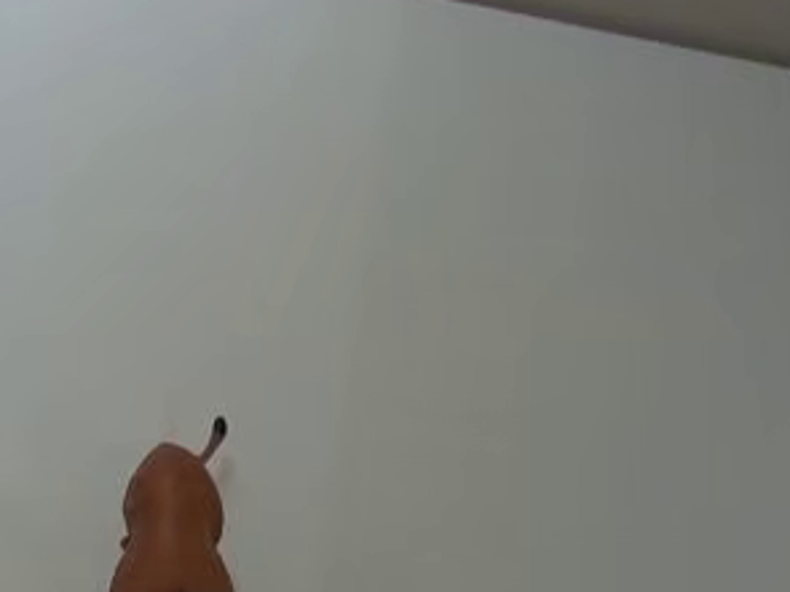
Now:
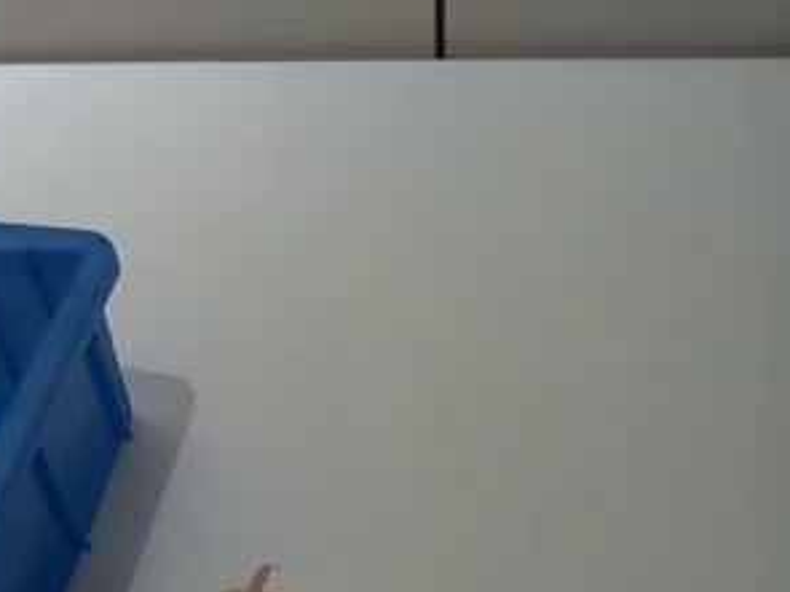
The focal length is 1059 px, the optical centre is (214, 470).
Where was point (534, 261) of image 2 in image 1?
[182, 128]
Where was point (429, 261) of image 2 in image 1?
[82, 112]
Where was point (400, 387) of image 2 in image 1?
[34, 222]
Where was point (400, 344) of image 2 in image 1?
[40, 183]
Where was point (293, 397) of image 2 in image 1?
out of view
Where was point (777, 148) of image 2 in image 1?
[411, 70]
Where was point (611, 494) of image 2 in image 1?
[218, 340]
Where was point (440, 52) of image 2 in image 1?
out of view
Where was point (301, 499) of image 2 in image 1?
out of view
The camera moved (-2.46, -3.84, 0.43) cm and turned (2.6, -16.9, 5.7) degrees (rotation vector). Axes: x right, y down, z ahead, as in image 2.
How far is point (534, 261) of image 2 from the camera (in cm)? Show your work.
Same point in image 1: (182, 128)
Lens distortion: small
Without the rotation = (182, 128) rotated by (-2.6, 16.9, -5.7) degrees = (466, 160)
Shift in y = 160 - 261 = -101 px
Pixels from centre = 160 - 470 = -310 px
Depth = (focal length * move down - pixels from centre * move ahead) / shift = (1059 * (-3.84) - (-310) * 0.43) / (-101) = (-4066.56 - (-133.3)) / (-101) = -3933.26 / (-101) = 38.9 cm
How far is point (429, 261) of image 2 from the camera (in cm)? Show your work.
Same point in image 1: (82, 112)
Lens distortion: small
Without the rotation = (82, 112) rotated by (-2.6, 16.9, -5.7) degrees = (364, 163)
Shift in y = 163 - 261 = -98 px
Pixels from centre = 163 - 470 = -307 px
Depth = (focal length * move down - pixels from centre * move ahead) / shift = (1059 * (-3.84) - (-307) * 0.43) / (-98) = (-4066.56 - (-132.01)) / (-98) = -3934.55 / (-98) = 40.1 cm
